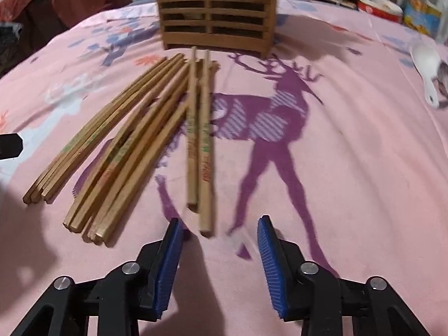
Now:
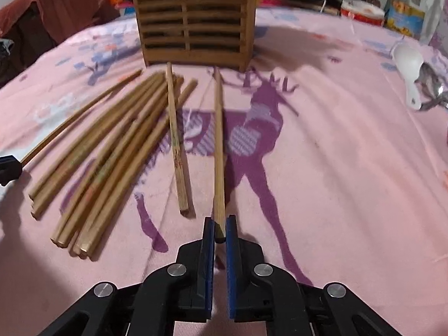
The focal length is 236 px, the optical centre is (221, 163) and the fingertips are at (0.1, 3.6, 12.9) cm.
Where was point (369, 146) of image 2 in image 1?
[391, 138]
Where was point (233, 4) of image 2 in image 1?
out of view
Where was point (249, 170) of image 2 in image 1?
[276, 156]
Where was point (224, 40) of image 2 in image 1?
[247, 25]
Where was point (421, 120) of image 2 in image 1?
[438, 118]
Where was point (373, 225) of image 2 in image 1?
[395, 217]
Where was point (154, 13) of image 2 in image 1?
out of view
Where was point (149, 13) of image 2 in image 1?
out of view
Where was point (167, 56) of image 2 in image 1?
[187, 39]
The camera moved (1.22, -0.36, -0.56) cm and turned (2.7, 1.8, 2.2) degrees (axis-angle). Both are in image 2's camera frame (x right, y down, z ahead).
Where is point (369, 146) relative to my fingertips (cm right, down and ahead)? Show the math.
Match in image 1: (391, 138)
Lens distortion: too large to triangulate
Estimated depth ≈ 16.7 cm
Right of the camera ≈ 12.2 cm
Down from the camera ≈ -1.5 cm
Offset = (right, down, depth) - fingertips = (12.2, -1.5, 16.7) - (0.1, 3.6, 12.9) = (12.1, -5.1, 3.8) cm
Between the fingers? no
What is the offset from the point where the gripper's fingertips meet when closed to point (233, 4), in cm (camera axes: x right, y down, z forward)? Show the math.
Match in image 1: out of view, so can't triangulate
Estimated depth ≈ 21.1 cm
Right of the camera ≈ 1.3 cm
Down from the camera ≈ -17.2 cm
Offset = (right, down, depth) - fingertips = (1.3, -17.2, 21.1) - (0.1, 3.6, 12.9) = (1.2, -20.8, 8.2) cm
Between the fingers? no
